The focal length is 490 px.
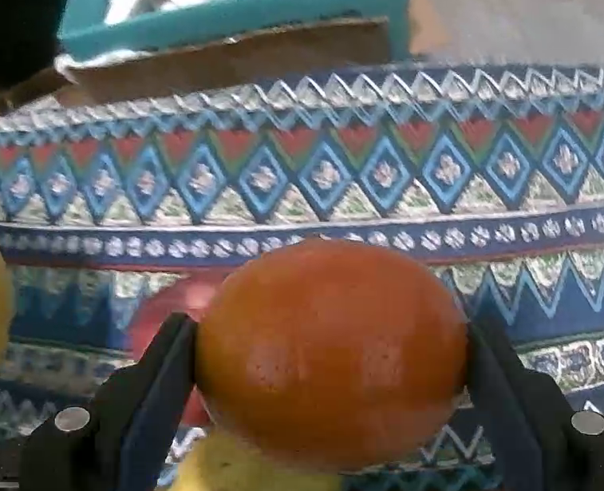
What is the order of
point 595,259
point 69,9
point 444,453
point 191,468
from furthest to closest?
point 69,9 → point 595,259 → point 444,453 → point 191,468

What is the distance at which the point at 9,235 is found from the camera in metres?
0.30

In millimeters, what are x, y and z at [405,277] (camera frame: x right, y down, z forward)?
(23, 7, 106)

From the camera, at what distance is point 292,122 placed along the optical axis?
11.44 inches

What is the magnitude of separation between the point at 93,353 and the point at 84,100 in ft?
1.76

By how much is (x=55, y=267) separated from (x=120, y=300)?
0.183 feet

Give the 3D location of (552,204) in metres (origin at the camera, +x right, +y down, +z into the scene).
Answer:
(0.144, -0.021, 0.257)

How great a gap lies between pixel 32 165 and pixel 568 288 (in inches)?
13.92

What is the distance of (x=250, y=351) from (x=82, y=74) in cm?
47.1

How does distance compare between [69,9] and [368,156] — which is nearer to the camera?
[368,156]

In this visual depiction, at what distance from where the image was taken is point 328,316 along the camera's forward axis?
98 millimetres

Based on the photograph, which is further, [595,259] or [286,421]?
[595,259]

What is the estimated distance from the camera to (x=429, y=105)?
0.28 meters

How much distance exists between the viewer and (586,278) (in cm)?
23.6

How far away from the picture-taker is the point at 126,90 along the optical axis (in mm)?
486

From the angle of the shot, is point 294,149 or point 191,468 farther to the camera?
point 294,149

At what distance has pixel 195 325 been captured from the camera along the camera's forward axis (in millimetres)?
116

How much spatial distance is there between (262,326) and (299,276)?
0.043ft

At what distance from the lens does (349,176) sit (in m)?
0.28

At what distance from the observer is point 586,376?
214mm

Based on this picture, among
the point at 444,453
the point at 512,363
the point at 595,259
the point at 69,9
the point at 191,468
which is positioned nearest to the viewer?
the point at 512,363

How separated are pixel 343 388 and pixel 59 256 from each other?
0.842 feet

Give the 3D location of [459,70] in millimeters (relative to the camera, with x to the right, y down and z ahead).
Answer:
(98, -109, 284)
